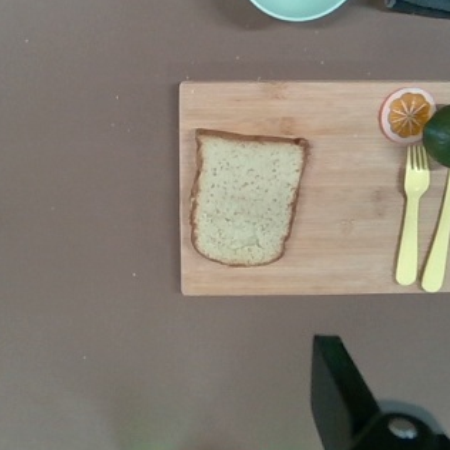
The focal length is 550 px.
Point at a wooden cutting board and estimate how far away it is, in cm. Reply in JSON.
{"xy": [341, 248], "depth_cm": 60.1}
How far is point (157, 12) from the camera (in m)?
0.548
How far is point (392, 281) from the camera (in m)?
0.611
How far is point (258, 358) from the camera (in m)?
0.650
